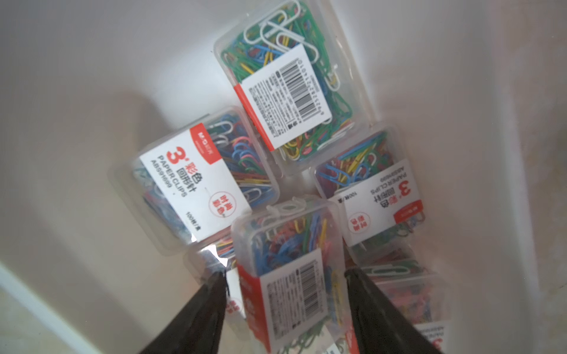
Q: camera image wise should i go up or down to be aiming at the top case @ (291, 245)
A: up
